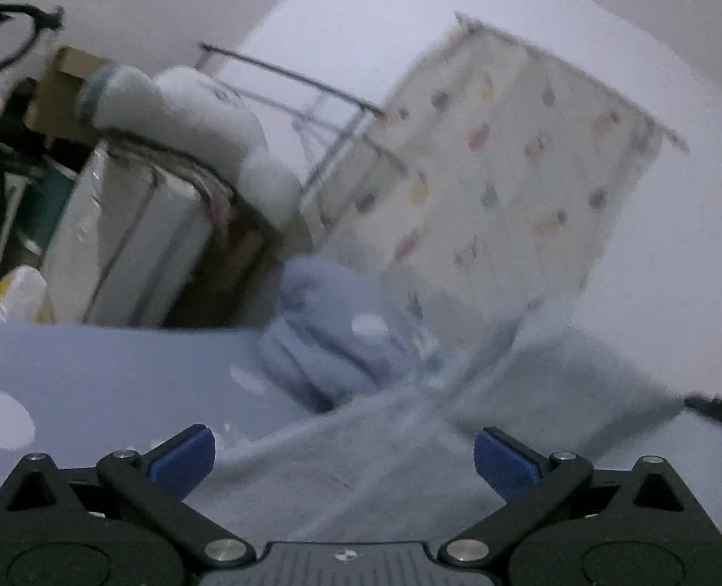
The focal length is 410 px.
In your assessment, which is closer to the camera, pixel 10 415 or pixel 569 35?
pixel 10 415

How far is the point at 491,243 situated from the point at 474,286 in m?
0.179

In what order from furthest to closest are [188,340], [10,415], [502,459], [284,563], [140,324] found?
[140,324], [188,340], [10,415], [502,459], [284,563]

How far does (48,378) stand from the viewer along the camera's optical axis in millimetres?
414

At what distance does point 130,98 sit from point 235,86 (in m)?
1.165

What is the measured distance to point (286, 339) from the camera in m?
1.006

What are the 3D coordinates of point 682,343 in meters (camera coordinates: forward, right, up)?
(1.234, 1.288, -0.161)

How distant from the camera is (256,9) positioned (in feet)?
5.740

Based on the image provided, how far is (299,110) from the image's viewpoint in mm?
1669

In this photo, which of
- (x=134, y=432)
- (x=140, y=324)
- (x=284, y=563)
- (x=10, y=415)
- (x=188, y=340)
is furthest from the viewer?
(x=140, y=324)

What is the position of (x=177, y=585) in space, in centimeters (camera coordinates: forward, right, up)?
(4.3, -2.7, -4.2)

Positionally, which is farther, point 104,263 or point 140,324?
point 140,324

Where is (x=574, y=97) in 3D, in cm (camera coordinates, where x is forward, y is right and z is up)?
(142.2, 91.4, 86.0)

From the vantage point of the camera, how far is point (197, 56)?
1.658 meters

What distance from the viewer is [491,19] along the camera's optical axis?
1.530m

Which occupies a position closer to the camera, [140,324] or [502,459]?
[502,459]

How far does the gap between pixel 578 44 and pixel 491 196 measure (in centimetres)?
95.5

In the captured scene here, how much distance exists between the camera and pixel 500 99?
149.5 centimetres

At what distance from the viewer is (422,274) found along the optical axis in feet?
4.914

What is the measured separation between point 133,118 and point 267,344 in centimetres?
69.0

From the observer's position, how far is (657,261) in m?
1.300

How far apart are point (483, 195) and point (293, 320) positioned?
35.15 inches

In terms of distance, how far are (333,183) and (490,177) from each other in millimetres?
625
